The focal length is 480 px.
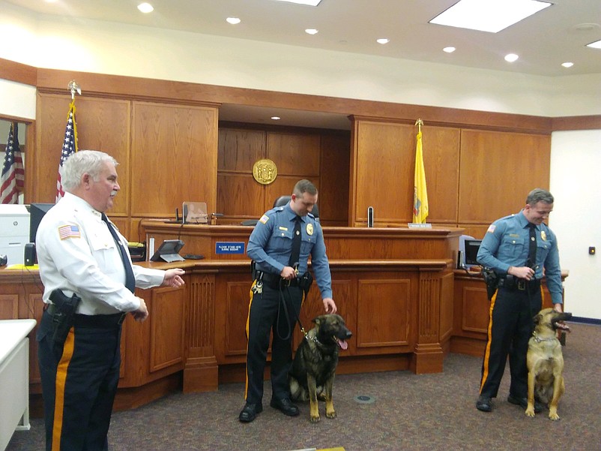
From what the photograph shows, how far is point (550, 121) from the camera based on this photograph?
301 inches

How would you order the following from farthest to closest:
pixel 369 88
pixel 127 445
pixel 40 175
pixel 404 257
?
pixel 369 88 > pixel 40 175 > pixel 404 257 > pixel 127 445

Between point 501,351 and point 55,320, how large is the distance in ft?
10.1

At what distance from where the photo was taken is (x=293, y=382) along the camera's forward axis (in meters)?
3.59

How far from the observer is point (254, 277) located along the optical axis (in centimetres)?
339

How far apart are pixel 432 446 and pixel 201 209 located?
326cm

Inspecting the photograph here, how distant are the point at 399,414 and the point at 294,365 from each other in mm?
877

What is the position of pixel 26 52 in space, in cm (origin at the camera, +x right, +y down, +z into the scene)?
(-328, -207, 570)

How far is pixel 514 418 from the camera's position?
11.5 ft

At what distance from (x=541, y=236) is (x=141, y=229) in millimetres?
4653

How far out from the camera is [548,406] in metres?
3.62

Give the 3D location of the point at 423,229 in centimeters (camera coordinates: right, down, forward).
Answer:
(121, 4, 468)

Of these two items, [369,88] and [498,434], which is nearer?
[498,434]

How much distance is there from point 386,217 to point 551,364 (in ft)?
12.9

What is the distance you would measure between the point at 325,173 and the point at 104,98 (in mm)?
3851

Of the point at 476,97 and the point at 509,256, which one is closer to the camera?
the point at 509,256

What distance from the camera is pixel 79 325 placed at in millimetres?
1957

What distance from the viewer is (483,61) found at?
704 cm

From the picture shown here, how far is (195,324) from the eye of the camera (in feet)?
12.7

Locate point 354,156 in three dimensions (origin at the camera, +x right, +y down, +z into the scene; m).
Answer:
(0.79, -1.02, 7.05)

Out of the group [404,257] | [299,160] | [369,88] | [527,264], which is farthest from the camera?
[299,160]

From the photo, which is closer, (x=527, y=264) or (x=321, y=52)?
(x=527, y=264)

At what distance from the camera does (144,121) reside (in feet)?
20.3
